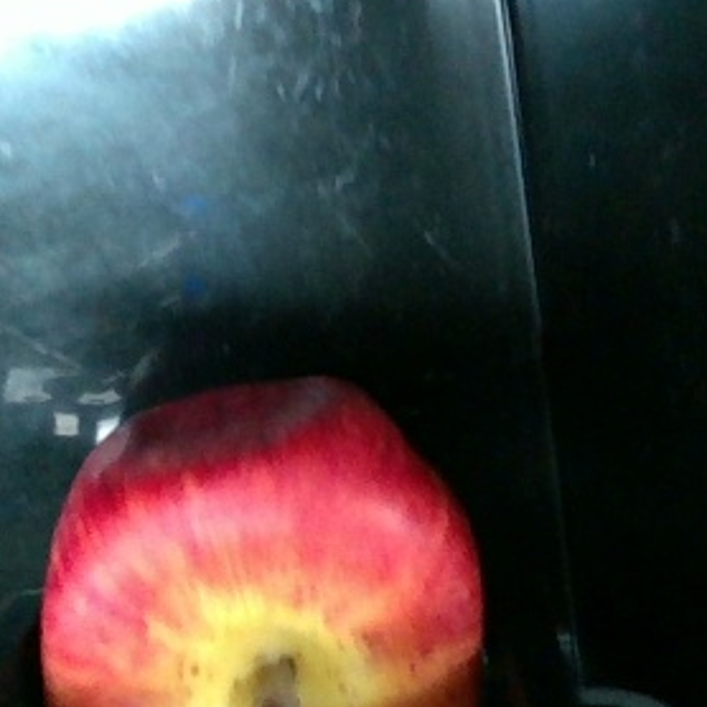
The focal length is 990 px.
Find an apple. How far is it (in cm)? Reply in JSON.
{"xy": [265, 619], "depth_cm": 12.3}
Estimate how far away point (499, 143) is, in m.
0.187
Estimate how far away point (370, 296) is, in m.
0.189
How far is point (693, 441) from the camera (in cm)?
14.5
